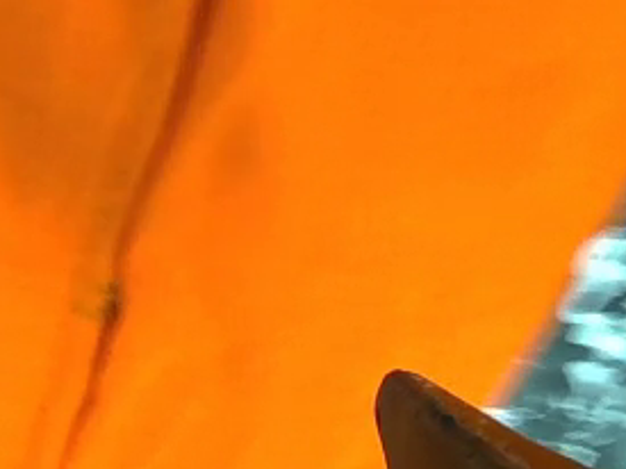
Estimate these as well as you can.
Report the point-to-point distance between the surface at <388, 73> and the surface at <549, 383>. about 0.109 m
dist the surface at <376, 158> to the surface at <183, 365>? about 0.062 m
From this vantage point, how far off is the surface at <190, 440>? about 0.206 m
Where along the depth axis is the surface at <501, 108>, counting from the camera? about 0.181 m
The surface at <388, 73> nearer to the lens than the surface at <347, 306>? yes
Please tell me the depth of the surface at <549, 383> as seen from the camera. about 0.239 m
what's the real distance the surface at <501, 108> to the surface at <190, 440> about 0.101 m
